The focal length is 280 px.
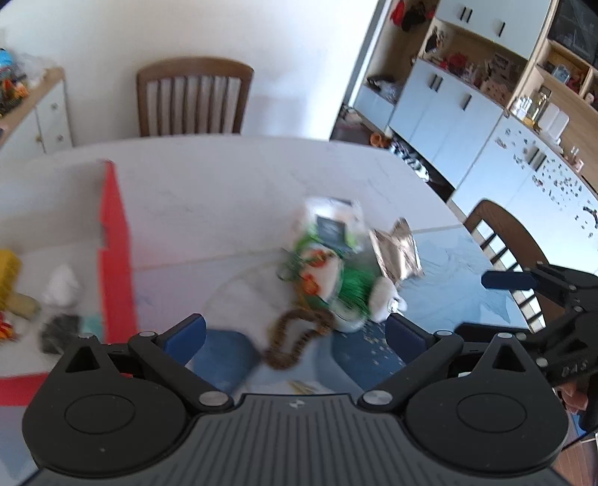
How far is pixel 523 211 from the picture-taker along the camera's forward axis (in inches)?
57.77

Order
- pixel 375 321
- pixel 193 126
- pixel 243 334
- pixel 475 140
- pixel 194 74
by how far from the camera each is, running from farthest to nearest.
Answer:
pixel 475 140, pixel 193 126, pixel 194 74, pixel 375 321, pixel 243 334

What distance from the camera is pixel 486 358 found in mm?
68

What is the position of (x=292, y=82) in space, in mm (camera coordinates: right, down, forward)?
(-17, -759, 1120)

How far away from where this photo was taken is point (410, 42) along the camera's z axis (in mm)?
2230

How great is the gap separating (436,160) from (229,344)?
239.5 centimetres

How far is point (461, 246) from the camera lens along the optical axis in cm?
48.1

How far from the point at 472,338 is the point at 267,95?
1.26 metres

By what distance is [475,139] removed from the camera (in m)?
1.70

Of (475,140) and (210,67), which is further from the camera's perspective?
(475,140)

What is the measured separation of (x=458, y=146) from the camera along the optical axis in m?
1.86

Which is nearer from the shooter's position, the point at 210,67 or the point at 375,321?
the point at 375,321

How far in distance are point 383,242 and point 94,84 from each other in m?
1.17

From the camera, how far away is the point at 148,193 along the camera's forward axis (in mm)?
369

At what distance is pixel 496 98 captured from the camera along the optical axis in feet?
5.04

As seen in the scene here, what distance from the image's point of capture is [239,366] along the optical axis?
252 millimetres

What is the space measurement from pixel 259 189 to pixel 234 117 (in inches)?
31.49

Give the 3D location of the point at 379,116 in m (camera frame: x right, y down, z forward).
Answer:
(0.870, -1.380, 2.585)

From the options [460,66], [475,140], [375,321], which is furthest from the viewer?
[460,66]

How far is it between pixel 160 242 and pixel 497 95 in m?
2.44

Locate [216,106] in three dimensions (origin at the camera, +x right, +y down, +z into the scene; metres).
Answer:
(-0.327, -0.584, 1.008)

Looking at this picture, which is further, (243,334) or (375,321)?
(375,321)

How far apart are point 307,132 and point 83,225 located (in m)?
1.29
